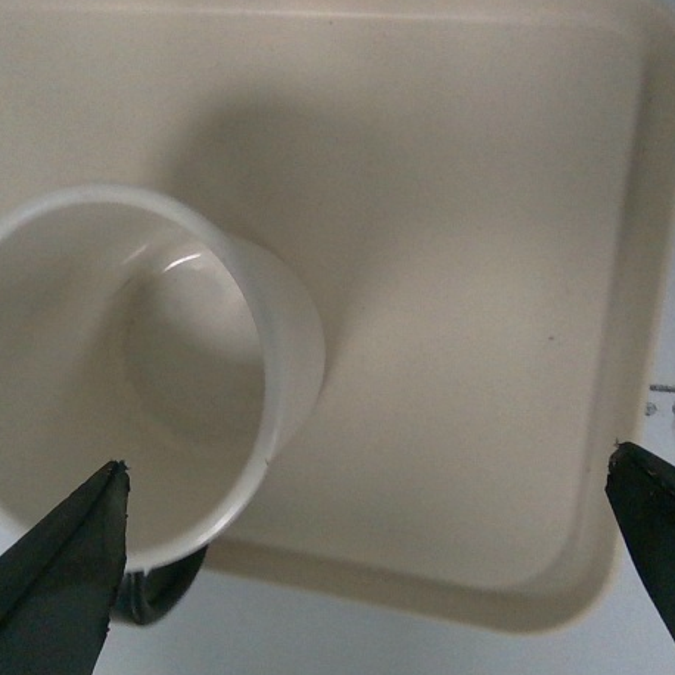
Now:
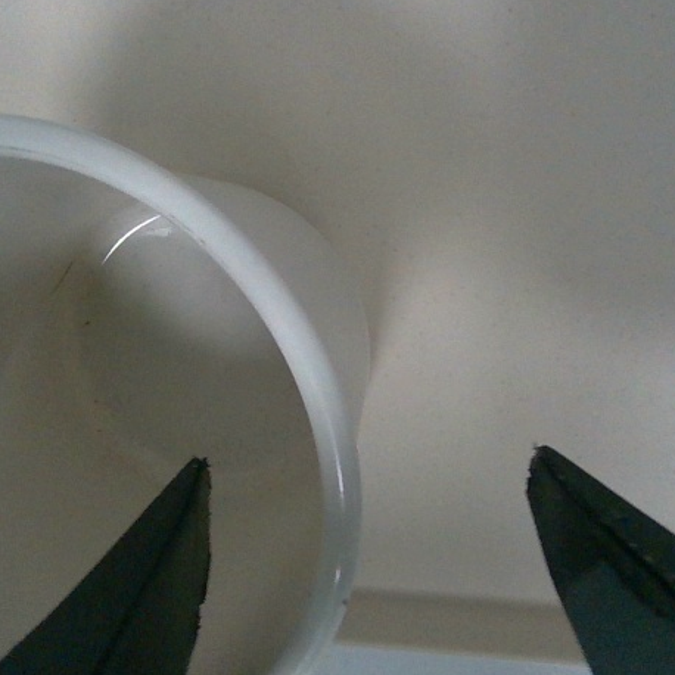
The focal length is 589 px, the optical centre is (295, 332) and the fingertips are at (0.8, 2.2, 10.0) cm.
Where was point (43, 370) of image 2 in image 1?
[95, 350]
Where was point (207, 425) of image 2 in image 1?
[202, 410]
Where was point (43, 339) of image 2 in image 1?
[100, 328]
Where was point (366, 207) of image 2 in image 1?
[337, 271]
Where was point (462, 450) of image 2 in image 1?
[376, 451]
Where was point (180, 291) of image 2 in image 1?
[201, 310]
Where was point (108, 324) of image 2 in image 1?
[146, 326]
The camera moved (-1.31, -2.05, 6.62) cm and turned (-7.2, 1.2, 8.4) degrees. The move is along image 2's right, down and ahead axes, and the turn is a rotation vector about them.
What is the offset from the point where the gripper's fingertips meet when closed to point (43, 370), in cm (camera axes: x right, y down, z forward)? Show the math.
Match in image 1: (95, 350)
Lens distortion: small
With the camera's turn undone = (95, 350) rotated by (7.2, -1.2, -8.4) degrees = (80, 306)
Disparity in y = 306 - 370 = -64 px
Pixels from centre = 306 - 332 = -26 px
Depth = (focal length * move down - pixels from centre * move ahead) / disparity = (589 * (-2.05) - (-26) * 6.62) / (-64) = (-1207.45 - (-172.12)) / (-64) = -1035.33 / (-64) = 16.2 cm
Right of the camera = (x - centre x) * depth / focal length = (43 - 295) * 16.2 / 589 = -6.9 cm
Down from the camera = (y - centre y) * depth / focal length = (370 - 332) * 16.2 / 589 = 1.0 cm
Offset = (right, down, depth) - fingertips = (-6.9, 1.0, 16.2) - (0.8, 2.2, 10.0) = (-7.7, -1.2, 6.2) cm
Between the fingers? no
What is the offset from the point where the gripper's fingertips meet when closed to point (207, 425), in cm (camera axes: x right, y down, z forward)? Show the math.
Match in image 1: (202, 410)
Lens distortion: small
With the camera's turn undone = (202, 410) rotated by (7.2, -1.2, -8.4) degrees = (197, 349)
Disparity in y = 349 - 425 = -76 px
Pixels from centre = 349 - 332 = 17 px
Depth = (focal length * move down - pixels from centre * move ahead) / disparity = (589 * (-2.05) - 17 * 6.62) / (-76) = (-1207.45 - 112.54) / (-76) = -1319.99 / (-76) = 17.4 cm
Right of the camera = (x - centre x) * depth / focal length = (207 - 295) * 17.4 / 589 = -2.6 cm
Down from the camera = (y - centre y) * depth / focal length = (425 - 332) * 17.4 / 589 = 2.7 cm
Offset = (right, down, depth) - fingertips = (-2.6, 2.7, 17.4) - (0.8, 2.2, 10.0) = (-3.4, 0.5, 7.4) cm
Between the fingers? no
